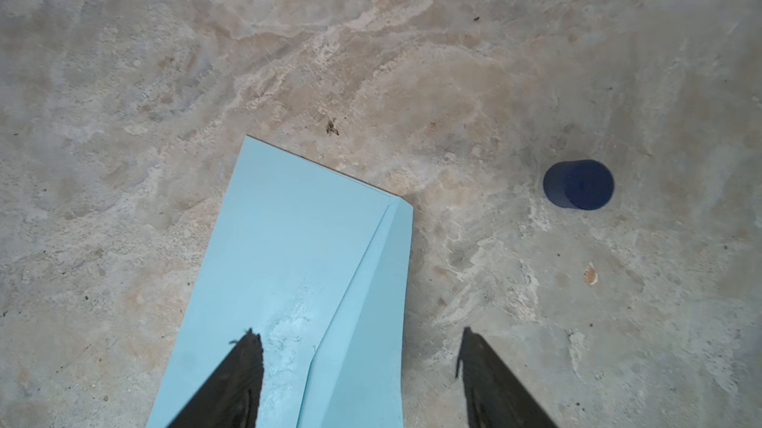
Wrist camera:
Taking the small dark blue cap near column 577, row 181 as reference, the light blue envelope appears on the left side in the photo.
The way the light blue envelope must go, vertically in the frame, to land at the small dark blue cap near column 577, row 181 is up.
